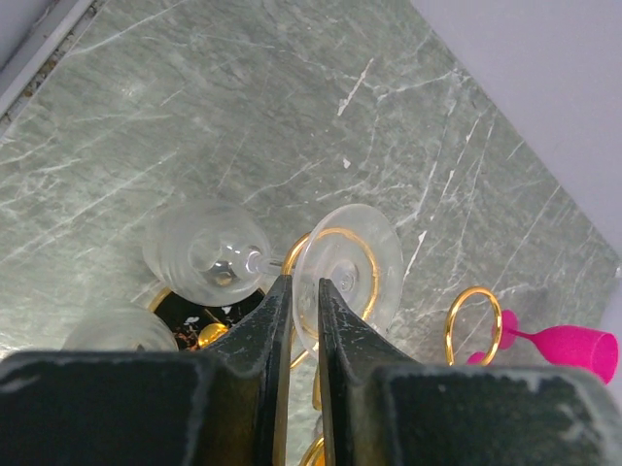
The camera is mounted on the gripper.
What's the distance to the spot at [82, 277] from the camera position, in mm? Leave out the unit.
382
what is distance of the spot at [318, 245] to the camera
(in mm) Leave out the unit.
152
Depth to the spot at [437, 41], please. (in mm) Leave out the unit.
594
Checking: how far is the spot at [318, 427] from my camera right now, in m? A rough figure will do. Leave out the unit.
0.52
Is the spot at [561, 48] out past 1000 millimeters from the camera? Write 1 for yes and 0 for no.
0
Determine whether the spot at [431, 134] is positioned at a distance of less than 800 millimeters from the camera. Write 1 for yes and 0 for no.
1
